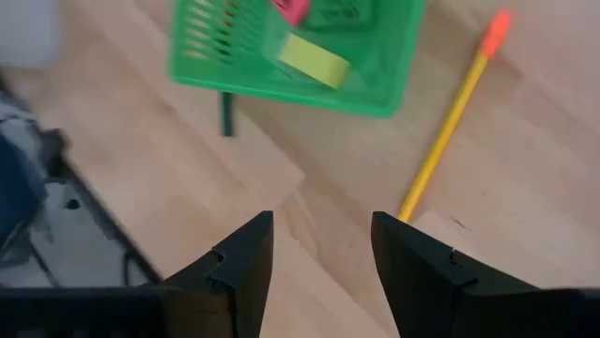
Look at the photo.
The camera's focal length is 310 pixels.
[request] Please verify whether the lens is less than 10 centimeters from pixel 366,209. Answer yes or no.
[reply] no
[request] Tell me the distance from the camera to pixel 293,76.
[reply] 22.7 centimeters
[request] Depth reading at pixel 530,90?
[reply] 17.7 centimeters
[request] I'd like the distance from the camera to pixel 348,165.
[reply] 22.4 centimeters
[request] At what distance from the camera does pixel 306,42 appear?
[reply] 21.4 centimeters
[request] Distance from pixel 530,90 to pixel 306,42?
[reply] 14.1 centimeters
